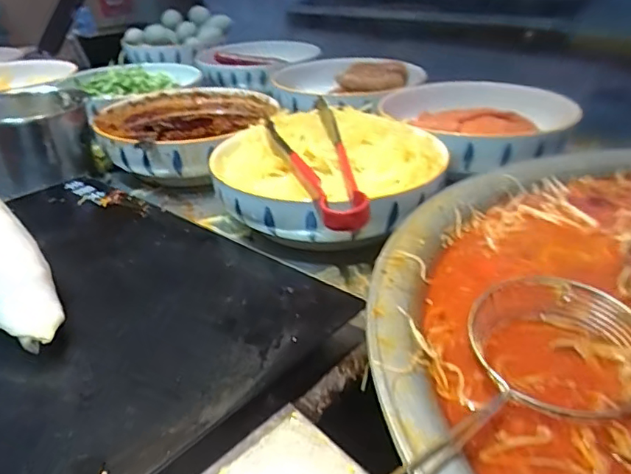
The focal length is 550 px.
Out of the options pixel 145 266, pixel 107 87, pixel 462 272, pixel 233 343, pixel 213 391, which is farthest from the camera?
pixel 107 87

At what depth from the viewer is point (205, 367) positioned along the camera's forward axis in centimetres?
34.0

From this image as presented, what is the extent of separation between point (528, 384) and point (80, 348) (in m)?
0.27

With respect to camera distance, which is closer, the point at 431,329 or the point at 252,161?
the point at 431,329

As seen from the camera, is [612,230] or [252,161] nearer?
[612,230]

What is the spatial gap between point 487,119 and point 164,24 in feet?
2.75

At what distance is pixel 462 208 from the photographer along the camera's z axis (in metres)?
0.47

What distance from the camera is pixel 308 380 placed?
36.2 cm

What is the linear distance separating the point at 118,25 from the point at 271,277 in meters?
1.17

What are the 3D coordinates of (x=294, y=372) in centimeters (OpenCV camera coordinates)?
(-1.3, 8.7, 35.5)

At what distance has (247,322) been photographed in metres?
0.38

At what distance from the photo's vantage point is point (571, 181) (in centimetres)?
54.0

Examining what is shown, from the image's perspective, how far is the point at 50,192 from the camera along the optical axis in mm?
588

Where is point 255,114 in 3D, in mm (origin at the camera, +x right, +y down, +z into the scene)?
(-82, -166, 745)

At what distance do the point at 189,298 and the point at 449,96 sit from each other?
0.54 meters

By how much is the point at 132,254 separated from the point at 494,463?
1.082 ft

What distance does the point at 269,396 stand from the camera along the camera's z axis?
339 mm

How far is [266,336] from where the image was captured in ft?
1.20

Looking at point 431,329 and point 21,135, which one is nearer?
point 431,329

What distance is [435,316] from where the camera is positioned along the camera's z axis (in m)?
0.36

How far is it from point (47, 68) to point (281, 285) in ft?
2.75

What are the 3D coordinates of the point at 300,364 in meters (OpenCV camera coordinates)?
(-0.010, 0.083, 0.359)

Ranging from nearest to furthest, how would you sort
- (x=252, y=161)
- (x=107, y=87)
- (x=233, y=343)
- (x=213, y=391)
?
(x=213, y=391)
(x=233, y=343)
(x=252, y=161)
(x=107, y=87)
